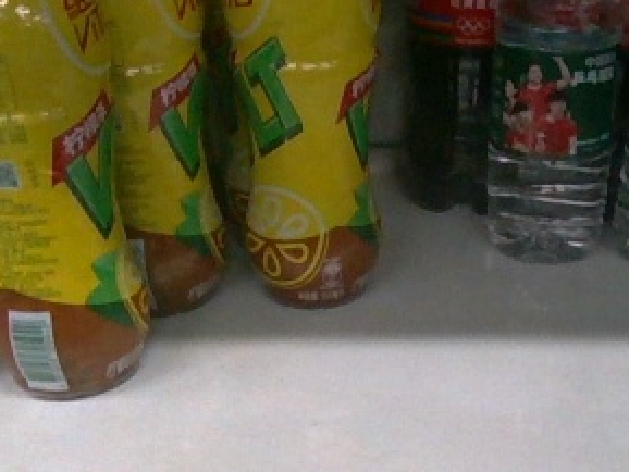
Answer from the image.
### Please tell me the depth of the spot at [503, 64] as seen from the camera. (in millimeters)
443

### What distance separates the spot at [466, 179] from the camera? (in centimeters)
53

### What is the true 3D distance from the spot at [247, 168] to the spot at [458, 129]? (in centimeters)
14

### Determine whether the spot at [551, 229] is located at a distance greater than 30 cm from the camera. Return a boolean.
True

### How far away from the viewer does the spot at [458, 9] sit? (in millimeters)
479

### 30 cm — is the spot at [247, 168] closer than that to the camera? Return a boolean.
False

